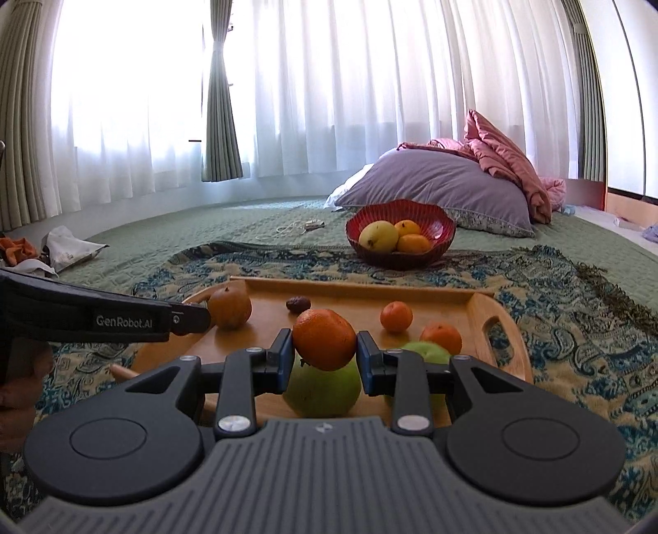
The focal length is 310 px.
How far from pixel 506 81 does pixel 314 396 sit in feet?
5.837

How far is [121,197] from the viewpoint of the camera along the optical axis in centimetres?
113.0

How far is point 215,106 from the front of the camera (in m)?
1.537

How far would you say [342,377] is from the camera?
0.191 metres

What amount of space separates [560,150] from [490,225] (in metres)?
1.071

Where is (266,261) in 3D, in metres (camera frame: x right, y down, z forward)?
(-0.116, -0.002, 0.590)

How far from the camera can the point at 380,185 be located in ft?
3.321

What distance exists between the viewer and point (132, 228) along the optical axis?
1.136m

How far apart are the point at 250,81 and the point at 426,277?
168.6 centimetres

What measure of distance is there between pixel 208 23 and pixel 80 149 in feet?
3.991

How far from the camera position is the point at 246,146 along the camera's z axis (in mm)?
1753

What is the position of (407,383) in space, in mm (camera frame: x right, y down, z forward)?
(22, 32, 75)

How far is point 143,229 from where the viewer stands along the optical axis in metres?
1.087

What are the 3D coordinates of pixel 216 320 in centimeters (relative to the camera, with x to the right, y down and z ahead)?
(-12.4, 6.6, 32.9)

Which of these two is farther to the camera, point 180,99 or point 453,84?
point 180,99

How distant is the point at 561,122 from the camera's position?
3.888ft

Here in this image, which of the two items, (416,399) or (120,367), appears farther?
(120,367)

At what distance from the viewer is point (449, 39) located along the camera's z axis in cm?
121.8

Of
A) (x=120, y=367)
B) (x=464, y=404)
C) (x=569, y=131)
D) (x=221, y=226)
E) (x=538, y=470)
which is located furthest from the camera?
(x=569, y=131)

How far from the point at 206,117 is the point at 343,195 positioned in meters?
1.056

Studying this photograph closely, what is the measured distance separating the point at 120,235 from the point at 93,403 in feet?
3.992

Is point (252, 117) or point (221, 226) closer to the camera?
point (221, 226)

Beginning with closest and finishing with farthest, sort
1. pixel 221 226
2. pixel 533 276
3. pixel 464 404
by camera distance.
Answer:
1. pixel 464 404
2. pixel 533 276
3. pixel 221 226
